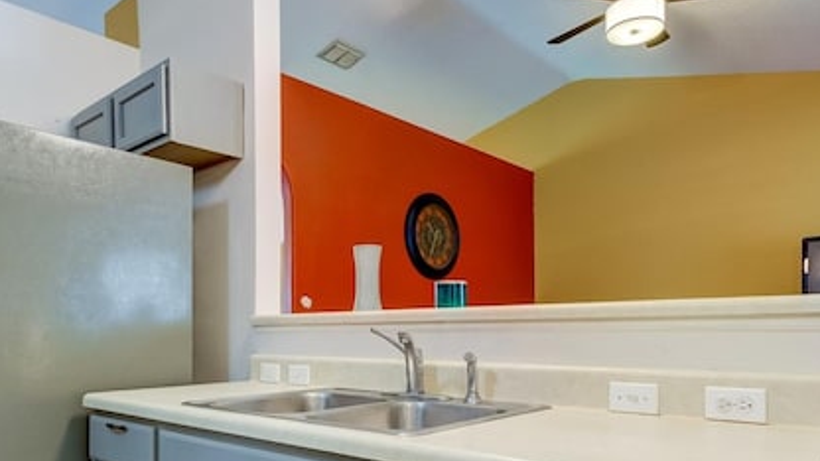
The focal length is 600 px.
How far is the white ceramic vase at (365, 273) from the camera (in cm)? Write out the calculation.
Edges: (367, 243), (367, 311)
Actual span ≈ 27.2 cm
Span in pixels = 311 - 243 = 68 px
Depth = focal length · actual span / span in pixels = 600 · 27.2 / 68 = 240.0 cm
